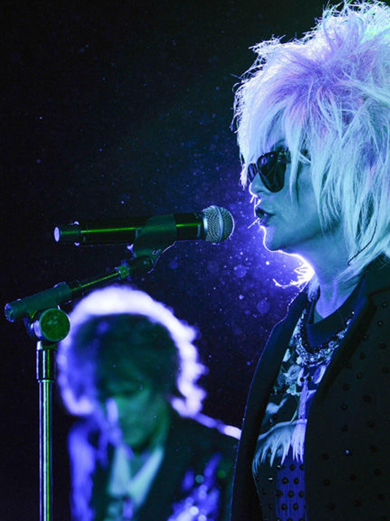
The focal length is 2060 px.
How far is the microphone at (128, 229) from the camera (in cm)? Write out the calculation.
Edge pixels: (55, 227), (233, 223)
True size across the view: about 22.7 cm
Apparent size = sqrt((233 - 55)^2 + (227 - 223)^2) = 178 px
Distance from the camera = focal length * true size / apparent size = 2060 * 22.7 / 178 = 262.7 cm
